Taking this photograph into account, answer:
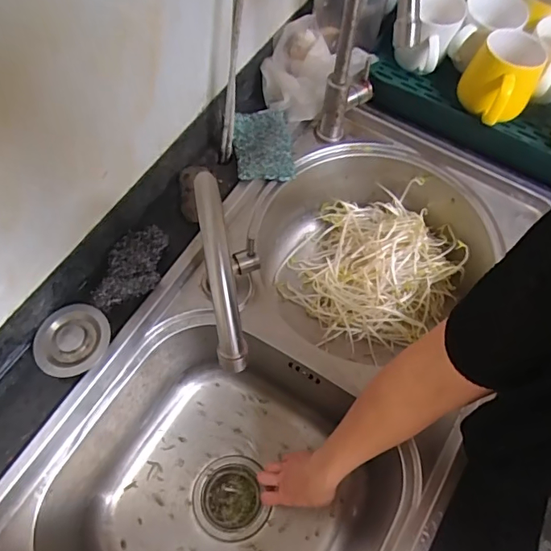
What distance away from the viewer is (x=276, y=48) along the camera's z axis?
26.73 inches

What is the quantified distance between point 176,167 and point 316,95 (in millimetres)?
220

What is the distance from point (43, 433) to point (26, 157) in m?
0.279

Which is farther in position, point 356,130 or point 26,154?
point 356,130

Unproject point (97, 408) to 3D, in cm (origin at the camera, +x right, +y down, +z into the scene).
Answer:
(-20.0, 15.0, 52.2)

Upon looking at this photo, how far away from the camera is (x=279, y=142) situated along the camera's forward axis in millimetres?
655

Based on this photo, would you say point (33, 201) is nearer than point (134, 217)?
Yes

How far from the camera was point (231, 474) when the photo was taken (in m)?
0.649

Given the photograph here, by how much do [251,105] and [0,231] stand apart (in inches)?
16.92

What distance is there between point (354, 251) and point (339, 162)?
0.441ft

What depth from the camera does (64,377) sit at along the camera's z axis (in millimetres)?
502

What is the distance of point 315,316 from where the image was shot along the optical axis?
725mm

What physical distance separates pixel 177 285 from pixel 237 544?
35.6cm

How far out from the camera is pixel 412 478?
49.8 centimetres

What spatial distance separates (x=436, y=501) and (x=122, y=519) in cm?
40.4

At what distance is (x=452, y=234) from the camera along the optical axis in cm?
71.1

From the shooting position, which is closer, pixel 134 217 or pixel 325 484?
pixel 325 484

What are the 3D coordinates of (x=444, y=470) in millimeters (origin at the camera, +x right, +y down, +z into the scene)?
(179, 206, 482)

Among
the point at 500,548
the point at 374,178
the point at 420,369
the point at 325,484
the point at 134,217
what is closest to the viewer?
the point at 420,369

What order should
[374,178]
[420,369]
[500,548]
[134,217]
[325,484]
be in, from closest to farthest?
[420,369]
[500,548]
[325,484]
[134,217]
[374,178]

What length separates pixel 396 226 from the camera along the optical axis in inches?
28.12

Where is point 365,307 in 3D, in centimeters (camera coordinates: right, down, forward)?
(13.4, 4.9, 69.6)

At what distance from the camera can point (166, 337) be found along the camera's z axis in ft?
1.832
